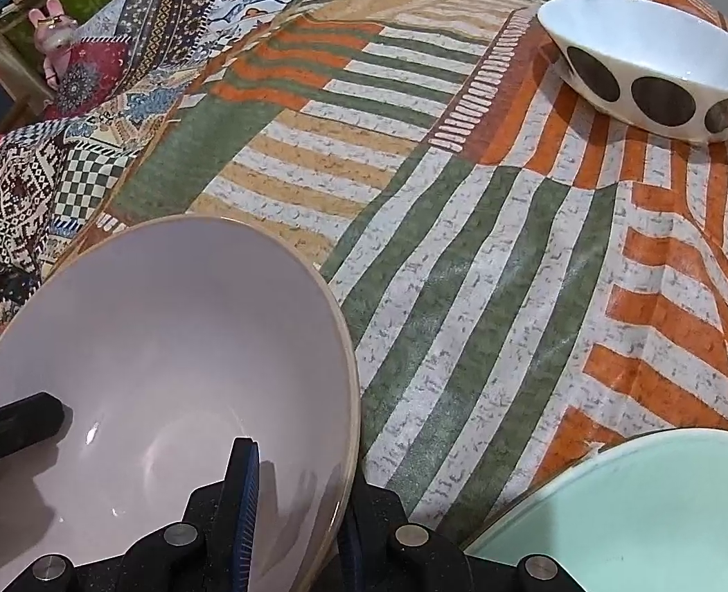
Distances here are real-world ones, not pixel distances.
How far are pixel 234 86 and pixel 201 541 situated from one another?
27.0 centimetres

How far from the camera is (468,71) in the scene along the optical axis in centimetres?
22.9

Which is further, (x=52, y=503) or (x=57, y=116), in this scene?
(x=57, y=116)

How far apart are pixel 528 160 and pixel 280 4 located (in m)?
0.563

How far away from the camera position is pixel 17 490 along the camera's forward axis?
4.42 inches

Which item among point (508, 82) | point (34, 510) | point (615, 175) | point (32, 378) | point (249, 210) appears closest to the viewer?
point (34, 510)

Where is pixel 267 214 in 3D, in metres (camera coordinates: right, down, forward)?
(-0.044, -0.038, 0.193)

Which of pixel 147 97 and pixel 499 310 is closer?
pixel 499 310

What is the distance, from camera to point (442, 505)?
12.2 cm

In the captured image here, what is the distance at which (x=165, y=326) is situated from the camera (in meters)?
0.150

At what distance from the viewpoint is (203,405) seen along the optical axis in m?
0.146

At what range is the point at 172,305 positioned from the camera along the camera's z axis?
0.148 metres

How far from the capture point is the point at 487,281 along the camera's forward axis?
153 mm

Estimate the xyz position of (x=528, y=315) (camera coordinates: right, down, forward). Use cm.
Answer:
(5.8, 0.5, 14.2)

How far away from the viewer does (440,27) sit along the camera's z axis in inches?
10.15

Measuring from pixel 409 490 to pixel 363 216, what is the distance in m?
0.110

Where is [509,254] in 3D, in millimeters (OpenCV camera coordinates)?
(55, -16, 155)

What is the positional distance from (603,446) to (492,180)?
12.0 centimetres

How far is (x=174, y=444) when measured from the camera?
0.143 m

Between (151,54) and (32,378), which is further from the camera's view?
(151,54)

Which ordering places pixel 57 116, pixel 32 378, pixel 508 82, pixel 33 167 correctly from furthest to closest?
pixel 57 116 → pixel 33 167 → pixel 508 82 → pixel 32 378

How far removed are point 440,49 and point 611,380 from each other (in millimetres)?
223

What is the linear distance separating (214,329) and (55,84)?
913 millimetres
